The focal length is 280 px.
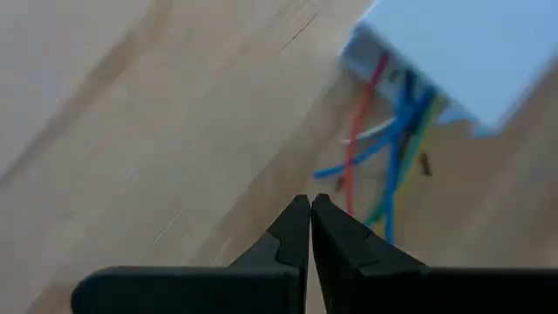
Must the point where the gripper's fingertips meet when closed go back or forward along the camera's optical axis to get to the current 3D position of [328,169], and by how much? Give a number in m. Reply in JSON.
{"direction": "forward", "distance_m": 0.018}

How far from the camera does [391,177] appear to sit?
0.13m

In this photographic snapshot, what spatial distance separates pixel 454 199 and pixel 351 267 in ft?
0.31

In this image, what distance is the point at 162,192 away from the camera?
0.409ft

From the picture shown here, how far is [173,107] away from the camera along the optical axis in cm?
12.7

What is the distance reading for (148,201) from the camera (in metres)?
0.12

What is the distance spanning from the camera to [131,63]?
0.13 metres

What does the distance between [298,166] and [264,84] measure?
0.04 m

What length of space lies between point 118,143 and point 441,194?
14.8 centimetres

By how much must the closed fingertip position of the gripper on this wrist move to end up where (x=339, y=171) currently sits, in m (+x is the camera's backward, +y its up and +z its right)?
(-0.019, 0.013, 0.016)

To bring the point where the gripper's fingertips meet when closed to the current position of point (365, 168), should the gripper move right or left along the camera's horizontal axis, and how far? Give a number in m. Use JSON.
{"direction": "right", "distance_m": 0.028}

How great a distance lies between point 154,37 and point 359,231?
12.1cm

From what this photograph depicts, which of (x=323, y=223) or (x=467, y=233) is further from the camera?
(x=467, y=233)

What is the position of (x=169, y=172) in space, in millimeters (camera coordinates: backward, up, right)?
(-125, -6, -49)

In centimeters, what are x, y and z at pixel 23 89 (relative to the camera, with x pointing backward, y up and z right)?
(-12.4, 3.1, -11.4)

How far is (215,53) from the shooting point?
0.421 ft

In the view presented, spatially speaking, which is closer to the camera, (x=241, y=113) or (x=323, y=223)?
(x=323, y=223)

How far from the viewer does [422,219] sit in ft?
0.42

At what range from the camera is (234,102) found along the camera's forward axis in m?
0.13

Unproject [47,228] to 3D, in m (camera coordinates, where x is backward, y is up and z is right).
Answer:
(-0.123, -0.030, -0.103)

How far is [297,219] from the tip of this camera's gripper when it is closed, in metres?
0.03

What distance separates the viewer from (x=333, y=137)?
129mm

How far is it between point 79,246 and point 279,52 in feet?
0.41

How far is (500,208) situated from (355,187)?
6.9 cm
